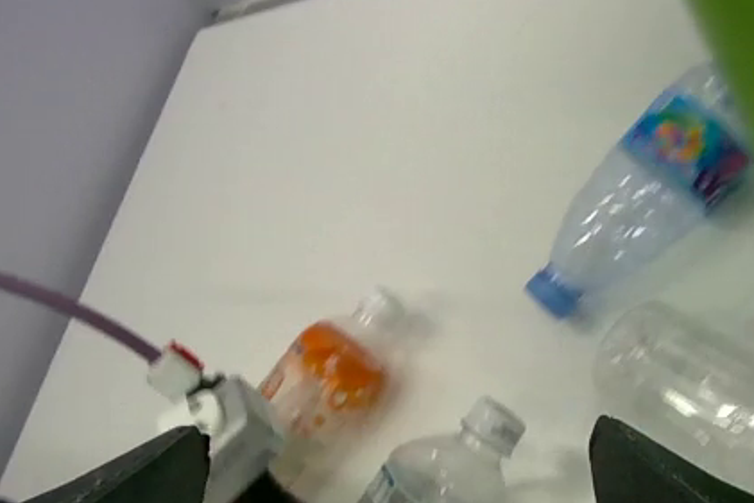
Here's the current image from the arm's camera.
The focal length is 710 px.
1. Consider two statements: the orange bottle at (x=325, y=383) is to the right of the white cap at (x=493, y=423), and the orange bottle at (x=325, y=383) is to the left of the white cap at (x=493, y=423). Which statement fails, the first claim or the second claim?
the first claim
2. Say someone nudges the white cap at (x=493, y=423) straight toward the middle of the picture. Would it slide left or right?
left
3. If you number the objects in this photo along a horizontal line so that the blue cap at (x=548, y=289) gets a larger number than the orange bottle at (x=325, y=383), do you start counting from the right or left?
left
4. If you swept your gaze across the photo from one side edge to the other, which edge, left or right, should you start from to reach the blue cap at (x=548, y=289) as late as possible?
left
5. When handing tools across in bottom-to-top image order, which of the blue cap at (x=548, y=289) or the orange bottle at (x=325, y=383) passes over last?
the blue cap
